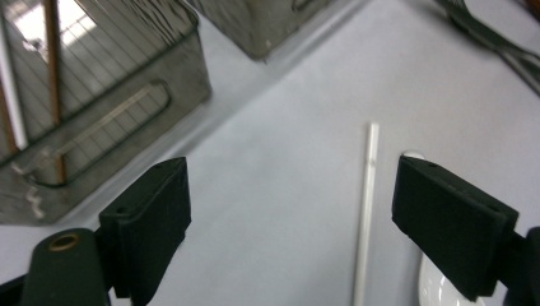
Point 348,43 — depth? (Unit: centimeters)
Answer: About 23.8 cm
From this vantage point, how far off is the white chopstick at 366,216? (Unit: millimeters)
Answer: About 197 mm
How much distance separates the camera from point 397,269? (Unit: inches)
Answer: About 7.4 in
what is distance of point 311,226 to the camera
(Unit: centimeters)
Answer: About 19.3 cm
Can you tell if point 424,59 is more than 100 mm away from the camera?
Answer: Yes
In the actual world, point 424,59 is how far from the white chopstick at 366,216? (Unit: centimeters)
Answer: About 14.8 cm
